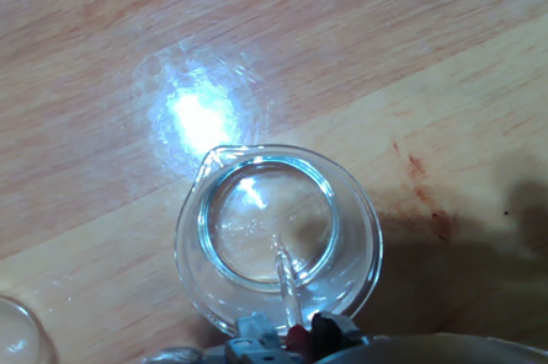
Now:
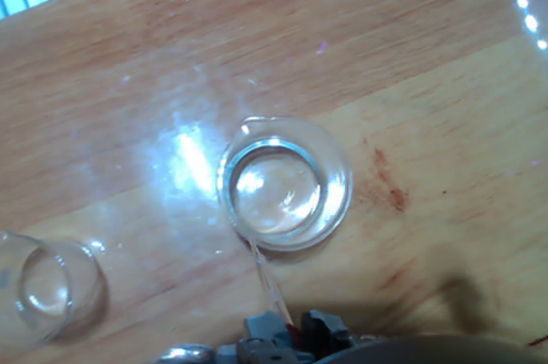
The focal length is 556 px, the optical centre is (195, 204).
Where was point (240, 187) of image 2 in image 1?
[226, 218]
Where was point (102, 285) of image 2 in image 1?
[50, 354]
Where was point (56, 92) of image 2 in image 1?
out of view
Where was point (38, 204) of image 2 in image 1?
out of view
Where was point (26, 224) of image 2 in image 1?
out of view
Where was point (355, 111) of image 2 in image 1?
[380, 104]
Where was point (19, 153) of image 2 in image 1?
out of view
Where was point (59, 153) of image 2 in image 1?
out of view
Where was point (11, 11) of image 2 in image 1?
out of view
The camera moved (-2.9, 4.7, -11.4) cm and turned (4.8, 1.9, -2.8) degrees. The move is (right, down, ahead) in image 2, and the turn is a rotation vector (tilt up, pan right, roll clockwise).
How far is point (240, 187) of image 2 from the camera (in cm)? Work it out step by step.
Same point in image 1: (226, 218)
Lens distortion: small
Without the rotation = (226, 218) rotated by (-4.8, -1.9, 2.8) degrees = (206, 266)
Shift in y = 266 - 187 = 79 px
Pixels from centre = 266 - 204 = 62 px
Depth = (focal length * move down - pixels from centre * move ahead) / shift = (556 * 4.7 - 62 * (-11.4)) / 79 = (2613.2 - (-706.8)) / 79 = 3320 / 79 = 42.0 cm
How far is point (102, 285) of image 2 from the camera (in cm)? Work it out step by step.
Same point in image 1: (50, 354)
Lens distortion: small
Without the rotation = (50, 354) rotated by (-4.8, -1.9, 2.8) degrees = (17, 399)
Shift in y = 399 - 285 = 114 px
Pixels from centre = 399 - 204 = 195 px
Depth = (focal length * move down - pixels from centre * move ahead) / shift = (556 * 4.7 - 195 * (-11.4)) / 114 = (2613.2 - (-2223)) / 114 = 4836.2 / 114 = 42.4 cm
